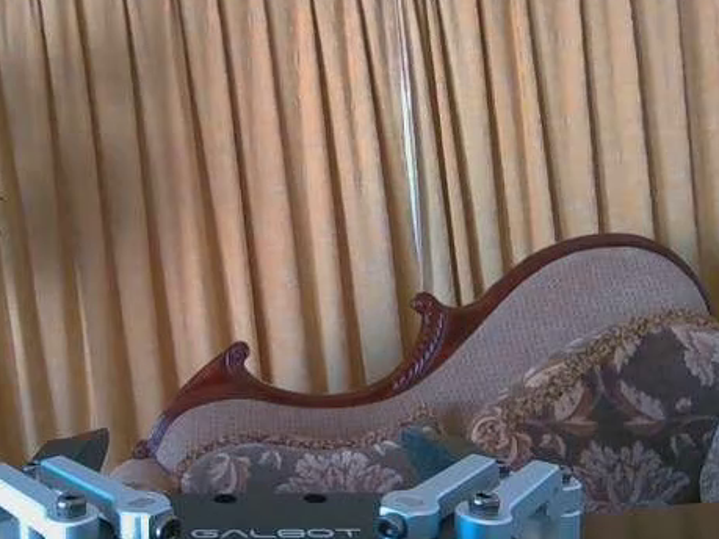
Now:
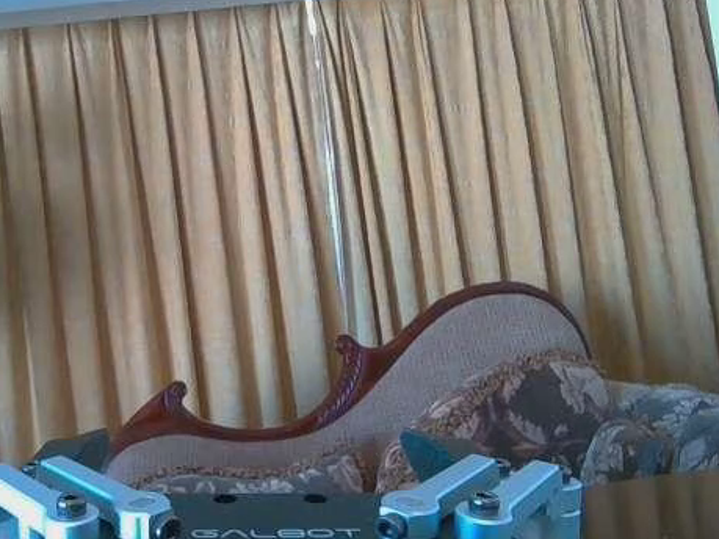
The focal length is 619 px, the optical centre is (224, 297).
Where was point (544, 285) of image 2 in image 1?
[653, 238]
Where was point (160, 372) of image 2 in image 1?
[220, 331]
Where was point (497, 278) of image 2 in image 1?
[595, 230]
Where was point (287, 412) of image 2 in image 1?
[355, 377]
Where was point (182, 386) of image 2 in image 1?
[244, 347]
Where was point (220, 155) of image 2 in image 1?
[284, 96]
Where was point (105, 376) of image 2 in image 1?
[161, 335]
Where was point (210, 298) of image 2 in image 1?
[273, 252]
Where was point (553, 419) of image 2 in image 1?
[675, 391]
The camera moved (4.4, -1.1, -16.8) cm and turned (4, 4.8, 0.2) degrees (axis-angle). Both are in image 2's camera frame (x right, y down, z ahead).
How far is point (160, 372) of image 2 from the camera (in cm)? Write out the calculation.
In image 1: (220, 331)
Lens distortion: small
Corrected for the turn = (220, 331) rotated by (-4, -4.8, -0.2) degrees = (168, 375)
Parallax in x = 168 - 160 = 8 px, too small to triangulate
Depth by eye: about 251.0 cm
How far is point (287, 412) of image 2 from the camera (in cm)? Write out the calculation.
In image 1: (355, 377)
Lens distortion: small
Corrected for the turn = (355, 377) rotated by (-4, -4.8, -0.2) degrees = (303, 420)
Parallax in x = 303 - 287 = 16 px
Pixels from centre = 303 - 224 = 79 px
Depth = (focal length * move right - pixels from centre * move ahead) / parallax = (619 * 4.4 - 79 * (-16.8)) / 16 = (2723.6 - (-1327.2)) / 16 = 4050.8 / 16 = 253.2 cm
